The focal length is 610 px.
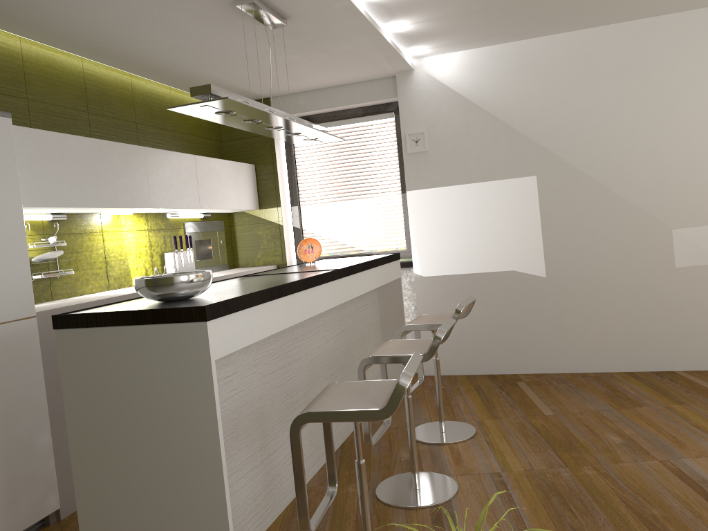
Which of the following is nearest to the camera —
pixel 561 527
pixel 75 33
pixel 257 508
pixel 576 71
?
pixel 561 527

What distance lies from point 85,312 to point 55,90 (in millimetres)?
2261

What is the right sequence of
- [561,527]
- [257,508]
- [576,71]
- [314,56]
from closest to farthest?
1. [561,527]
2. [257,508]
3. [314,56]
4. [576,71]

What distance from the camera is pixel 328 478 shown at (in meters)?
2.52

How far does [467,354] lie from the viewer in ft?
17.5

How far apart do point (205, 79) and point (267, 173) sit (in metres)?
1.18

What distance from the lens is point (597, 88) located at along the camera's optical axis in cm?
484

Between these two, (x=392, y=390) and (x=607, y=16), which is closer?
(x=392, y=390)

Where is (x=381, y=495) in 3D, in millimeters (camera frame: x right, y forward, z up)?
(137, 3071, -1152)

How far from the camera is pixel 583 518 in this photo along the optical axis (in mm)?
2678

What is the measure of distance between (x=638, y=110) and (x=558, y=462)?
9.59 ft

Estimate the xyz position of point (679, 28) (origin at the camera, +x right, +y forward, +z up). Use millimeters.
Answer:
(2468, 4642, 1793)

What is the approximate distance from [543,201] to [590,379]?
1472mm

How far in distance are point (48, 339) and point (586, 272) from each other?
3.93 m

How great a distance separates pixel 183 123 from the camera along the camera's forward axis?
211 inches

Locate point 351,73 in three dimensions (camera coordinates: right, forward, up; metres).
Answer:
(-0.02, 5.19, 1.62)

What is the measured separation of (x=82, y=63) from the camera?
4220 mm

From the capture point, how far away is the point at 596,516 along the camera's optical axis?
2.69 m

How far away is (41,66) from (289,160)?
2.50 m

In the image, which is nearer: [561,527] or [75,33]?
[561,527]

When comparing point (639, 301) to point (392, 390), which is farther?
point (639, 301)

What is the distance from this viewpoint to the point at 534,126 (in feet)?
16.4

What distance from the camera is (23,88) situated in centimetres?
371
